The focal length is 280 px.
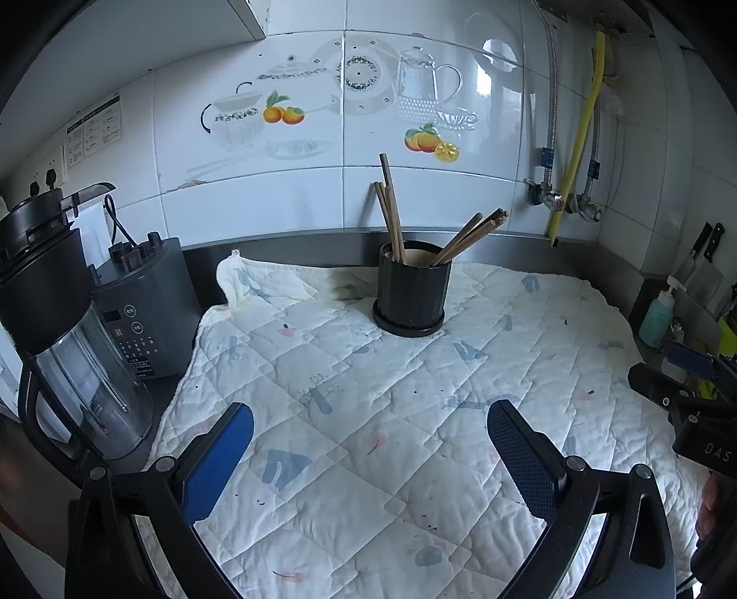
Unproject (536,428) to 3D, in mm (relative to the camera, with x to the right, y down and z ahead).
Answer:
(195, 126, 271)

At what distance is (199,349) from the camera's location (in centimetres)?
36.6

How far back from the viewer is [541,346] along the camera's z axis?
393mm

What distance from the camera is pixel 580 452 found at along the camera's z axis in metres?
0.232

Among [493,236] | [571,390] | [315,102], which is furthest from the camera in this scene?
[493,236]

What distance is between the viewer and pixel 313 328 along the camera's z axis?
0.418m

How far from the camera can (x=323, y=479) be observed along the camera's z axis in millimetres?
232

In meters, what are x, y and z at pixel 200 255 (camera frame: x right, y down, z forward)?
(-0.288, -0.111, 0.414)

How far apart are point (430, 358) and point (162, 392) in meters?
0.375

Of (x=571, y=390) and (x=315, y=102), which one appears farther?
(x=315, y=102)

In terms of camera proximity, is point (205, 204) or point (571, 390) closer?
point (571, 390)

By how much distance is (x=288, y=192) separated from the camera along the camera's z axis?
41.7cm

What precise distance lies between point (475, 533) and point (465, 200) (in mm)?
504

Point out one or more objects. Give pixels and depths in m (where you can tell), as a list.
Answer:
- blender jug (69, 360)
- holder (411, 288): 0.373 m
- chopsticks (396, 221): 0.412 m

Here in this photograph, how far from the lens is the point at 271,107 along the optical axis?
328 mm

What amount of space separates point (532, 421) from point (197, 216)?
0.588 metres

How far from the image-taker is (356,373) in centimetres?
34.7

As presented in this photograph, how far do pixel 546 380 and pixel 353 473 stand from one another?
0.933 ft
